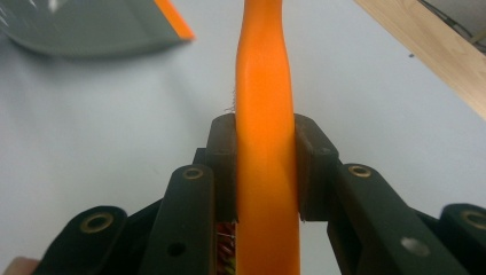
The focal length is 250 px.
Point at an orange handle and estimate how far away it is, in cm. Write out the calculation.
Location: (267, 226)
Endpoints: (237, 137), (294, 137)
Apparent size = 294 - 237 = 57 px
True size: about 1.9 cm
Depth = focal length * true size / apparent size = 250 * 1.9 / 57 = 8.3 cm
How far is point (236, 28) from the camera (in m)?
0.27
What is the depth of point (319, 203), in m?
0.08
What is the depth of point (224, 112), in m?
0.23
